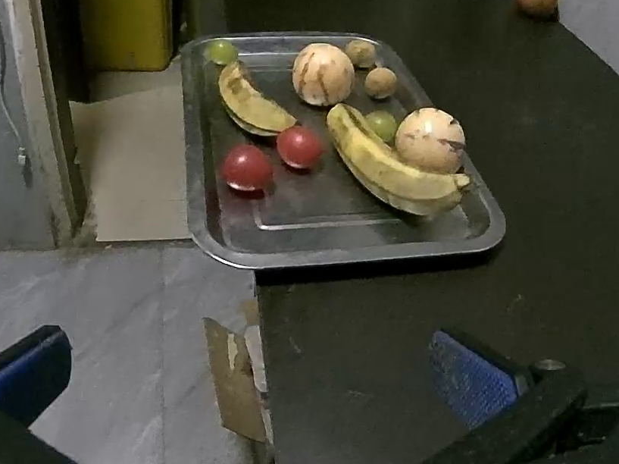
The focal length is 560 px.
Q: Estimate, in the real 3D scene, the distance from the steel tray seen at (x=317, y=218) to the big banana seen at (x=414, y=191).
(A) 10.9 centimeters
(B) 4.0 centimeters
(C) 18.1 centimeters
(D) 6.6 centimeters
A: D
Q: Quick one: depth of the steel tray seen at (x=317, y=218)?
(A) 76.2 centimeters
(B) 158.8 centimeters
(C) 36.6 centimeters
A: C
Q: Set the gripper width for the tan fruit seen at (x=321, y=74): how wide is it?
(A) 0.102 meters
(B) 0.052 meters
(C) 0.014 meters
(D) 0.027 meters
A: B
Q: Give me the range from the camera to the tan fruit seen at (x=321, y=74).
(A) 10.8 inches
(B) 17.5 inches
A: B
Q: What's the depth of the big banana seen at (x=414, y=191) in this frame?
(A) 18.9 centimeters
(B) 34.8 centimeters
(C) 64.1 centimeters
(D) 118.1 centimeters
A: B
